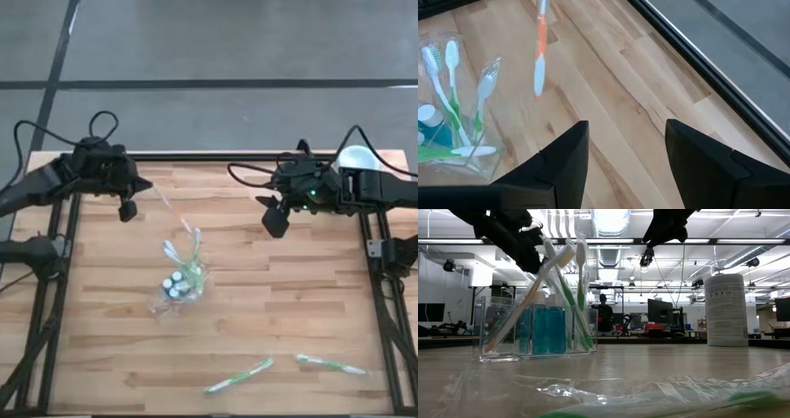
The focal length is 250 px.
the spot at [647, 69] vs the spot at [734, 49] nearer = The spot at [647, 69]
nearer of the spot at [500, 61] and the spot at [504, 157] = The spot at [504, 157]
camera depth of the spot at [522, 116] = 16.1 inches
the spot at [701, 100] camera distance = 16.6 inches
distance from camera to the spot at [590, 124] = 15.8 inches
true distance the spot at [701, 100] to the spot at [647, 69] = 4.3 inches
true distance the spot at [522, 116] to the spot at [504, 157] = 2.7 inches
